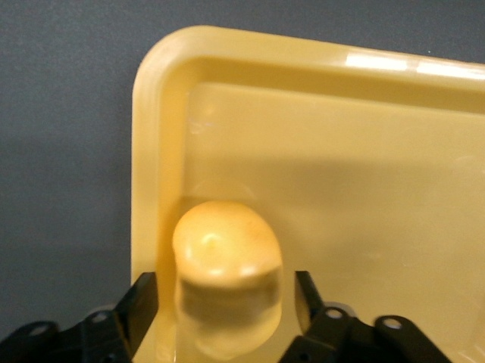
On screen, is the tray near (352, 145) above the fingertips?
Yes.
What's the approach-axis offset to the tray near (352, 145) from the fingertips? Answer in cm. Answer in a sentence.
In the pointing direction, the distance still to close between the jaws and the tray near (352, 145) is 3.5 centimeters.
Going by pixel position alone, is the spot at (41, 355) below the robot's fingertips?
Yes.
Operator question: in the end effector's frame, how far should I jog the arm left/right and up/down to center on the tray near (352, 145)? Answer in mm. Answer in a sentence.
In the gripper's own frame, pointing the fingers straight at the tray near (352, 145) calls for a shift of 81 millimeters right and 85 millimeters up.
